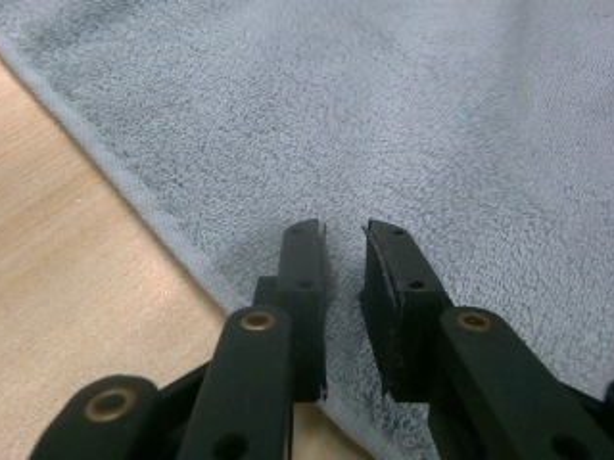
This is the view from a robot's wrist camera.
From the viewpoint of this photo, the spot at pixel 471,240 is 13.4 cm away.
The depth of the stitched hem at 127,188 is 11.6 cm.
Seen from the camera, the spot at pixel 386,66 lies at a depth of 17.7 cm.
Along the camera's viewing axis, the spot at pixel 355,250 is 12.2 cm out.
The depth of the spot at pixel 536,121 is 17.8 cm.
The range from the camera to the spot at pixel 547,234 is 14.2 cm.
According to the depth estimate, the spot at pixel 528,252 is 13.6 cm from the camera.
